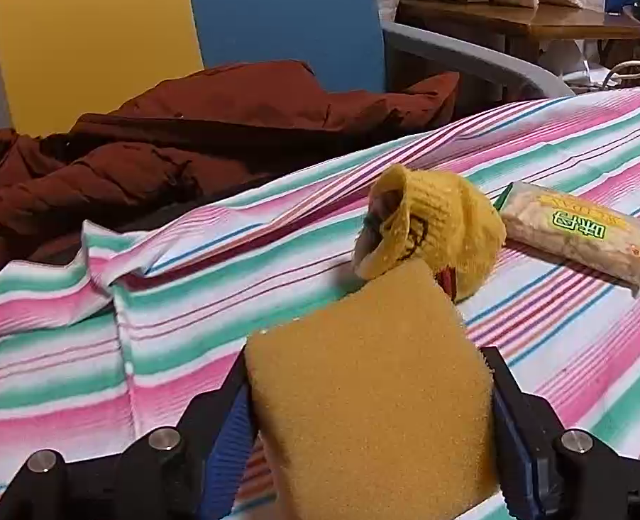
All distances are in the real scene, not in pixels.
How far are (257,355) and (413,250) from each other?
0.341ft

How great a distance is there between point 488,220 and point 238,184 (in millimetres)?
251

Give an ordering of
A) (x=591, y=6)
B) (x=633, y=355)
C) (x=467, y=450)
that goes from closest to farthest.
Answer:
1. (x=467, y=450)
2. (x=633, y=355)
3. (x=591, y=6)

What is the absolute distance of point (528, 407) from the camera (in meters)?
0.084

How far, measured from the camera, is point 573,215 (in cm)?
21.8

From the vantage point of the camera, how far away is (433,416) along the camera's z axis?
0.287 feet

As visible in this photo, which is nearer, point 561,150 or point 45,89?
point 561,150

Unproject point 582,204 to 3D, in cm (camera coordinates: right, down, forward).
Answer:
(15.5, -3.2, 22.4)

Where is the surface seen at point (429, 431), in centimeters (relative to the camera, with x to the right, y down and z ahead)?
(2.2, 3.7, 8.5)

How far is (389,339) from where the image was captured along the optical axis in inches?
3.96

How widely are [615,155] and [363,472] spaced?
0.351 meters

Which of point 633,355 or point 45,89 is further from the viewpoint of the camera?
point 45,89

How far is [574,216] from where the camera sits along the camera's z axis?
0.216m

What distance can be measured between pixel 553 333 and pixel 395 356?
12.4 cm

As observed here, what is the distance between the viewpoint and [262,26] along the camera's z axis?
718 mm

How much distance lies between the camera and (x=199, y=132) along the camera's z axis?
0.373 meters

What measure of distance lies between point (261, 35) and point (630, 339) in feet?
2.501

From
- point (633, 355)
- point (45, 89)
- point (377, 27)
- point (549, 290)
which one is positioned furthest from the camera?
point (377, 27)

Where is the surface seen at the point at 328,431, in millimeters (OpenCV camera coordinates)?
(1, 35, 85)

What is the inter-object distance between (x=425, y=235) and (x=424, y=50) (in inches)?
26.42

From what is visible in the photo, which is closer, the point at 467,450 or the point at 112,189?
the point at 467,450

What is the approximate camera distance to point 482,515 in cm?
12.3

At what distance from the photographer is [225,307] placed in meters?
0.216
